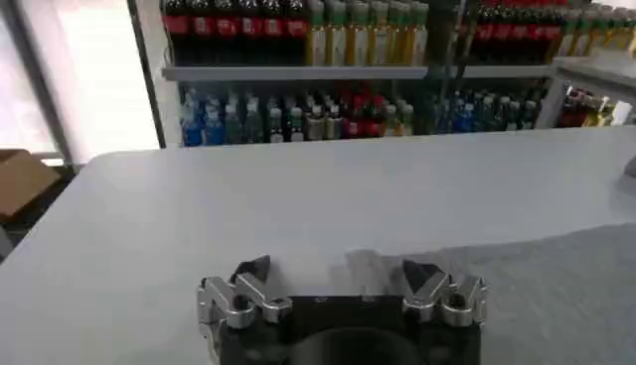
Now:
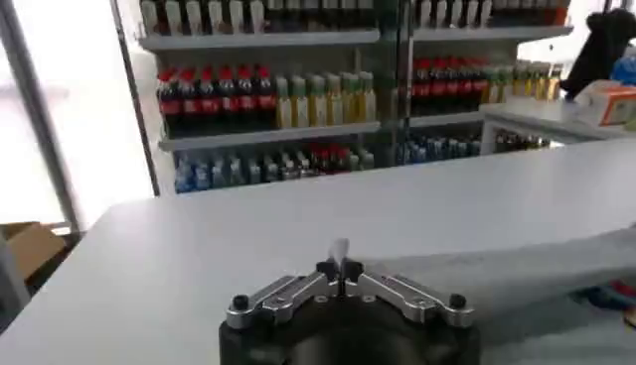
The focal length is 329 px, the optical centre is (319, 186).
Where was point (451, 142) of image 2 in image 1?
[502, 100]
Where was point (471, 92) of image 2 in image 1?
[539, 40]
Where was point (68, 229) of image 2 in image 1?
[60, 161]
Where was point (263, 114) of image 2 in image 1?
[291, 44]
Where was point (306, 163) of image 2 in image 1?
[335, 109]
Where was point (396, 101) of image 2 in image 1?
[453, 44]
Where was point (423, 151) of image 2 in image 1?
[470, 108]
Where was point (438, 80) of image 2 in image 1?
[504, 21]
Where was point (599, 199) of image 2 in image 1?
out of view
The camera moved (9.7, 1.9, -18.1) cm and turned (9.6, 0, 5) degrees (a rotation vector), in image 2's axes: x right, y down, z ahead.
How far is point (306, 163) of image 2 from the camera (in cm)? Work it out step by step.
In image 1: (335, 109)
Lens distortion: small
With the camera's turn undone = (335, 109) rotated by (-9.6, 0, -5) degrees = (330, 164)
Shift in x = 330 − 306 = 24 px
Pixels from centre = 330 − 319 = 11 px
Depth = (focal length × move right − pixels from centre × move ahead) / shift = (329 × 9.7 − 11 × (-18.1)) / 24 = (3191.3 − (-199.1)) / 24 = 3390.4 / 24 = 141.3 cm
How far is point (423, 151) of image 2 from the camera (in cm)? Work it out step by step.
In image 1: (470, 108)
Lens distortion: small
With the camera's turn undone = (470, 108) rotated by (-9.6, 0, -5) degrees = (461, 152)
Shift in x = 461 − 423 = 38 px
Pixels from centre = 461 − 319 = 142 px
Depth = (focal length × move right − pixels from centre × move ahead) / shift = (329 × 9.7 − 142 × (-18.1)) / 38 = (3191.3 − (-2570.2)) / 38 = 5761.5 / 38 = 151.6 cm
